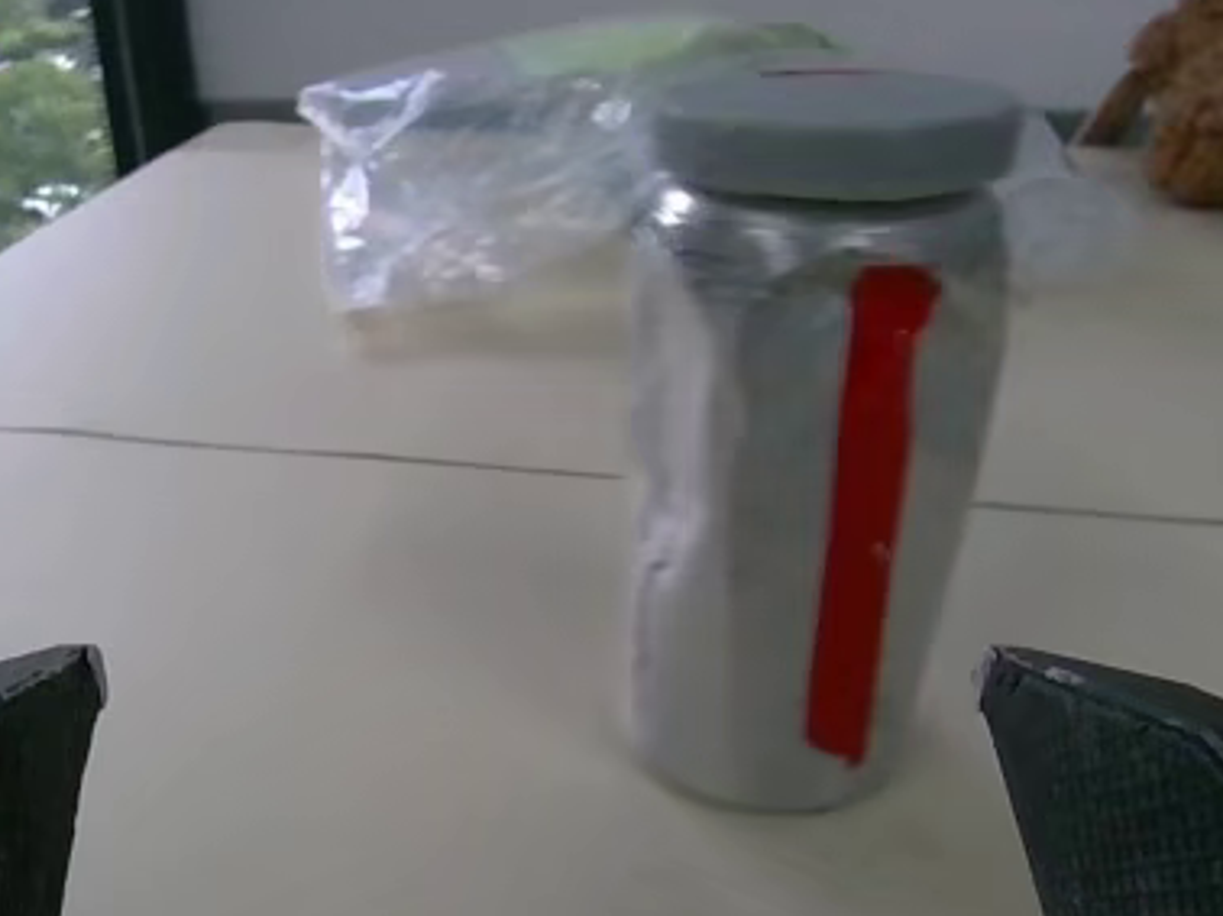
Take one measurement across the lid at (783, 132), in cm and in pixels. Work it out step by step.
Actual size ~ 4.6 cm
Endpoints: (654, 129), (1013, 139)
Size in pixels = sqrt((1013 - 654)**2 + (139 - 129)**2) = 359 px
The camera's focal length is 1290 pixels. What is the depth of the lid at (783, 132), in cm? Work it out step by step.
Depth = focal length * actual size / size in pixels = 1290 * 4.6 / 359 = 16.5 cm
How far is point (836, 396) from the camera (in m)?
0.171
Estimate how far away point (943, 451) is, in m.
0.177
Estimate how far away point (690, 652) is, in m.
0.199
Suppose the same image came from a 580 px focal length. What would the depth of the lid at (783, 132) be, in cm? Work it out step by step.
Depth = focal length * actual size / size in pixels = 580 * 4.6 / 359 = 7.4 cm
